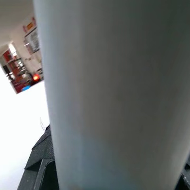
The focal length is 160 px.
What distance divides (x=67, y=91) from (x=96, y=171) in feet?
0.102

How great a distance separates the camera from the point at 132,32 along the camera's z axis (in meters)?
0.042

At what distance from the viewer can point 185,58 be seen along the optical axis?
0.045 metres

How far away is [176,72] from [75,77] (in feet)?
0.093

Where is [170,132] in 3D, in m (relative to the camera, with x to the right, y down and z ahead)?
(0.023, 0.012, 0.051)

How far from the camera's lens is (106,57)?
43 mm

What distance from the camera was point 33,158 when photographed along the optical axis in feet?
0.216

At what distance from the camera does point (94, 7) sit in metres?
0.041

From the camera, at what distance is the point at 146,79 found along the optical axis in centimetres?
4.5

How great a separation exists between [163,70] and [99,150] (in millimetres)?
32

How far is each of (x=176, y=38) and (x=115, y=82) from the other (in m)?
0.020

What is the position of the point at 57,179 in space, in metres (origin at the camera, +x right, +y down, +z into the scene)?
(-0.015, 0.035, 0.065)

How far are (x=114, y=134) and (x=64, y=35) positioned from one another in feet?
0.111

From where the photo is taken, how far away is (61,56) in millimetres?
47

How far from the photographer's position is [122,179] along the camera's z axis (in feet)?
0.190

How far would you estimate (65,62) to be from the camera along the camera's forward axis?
0.155 ft

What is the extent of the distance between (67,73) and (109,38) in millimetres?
16

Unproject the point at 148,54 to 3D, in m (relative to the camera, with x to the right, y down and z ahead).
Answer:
(0.014, -0.011, 0.043)
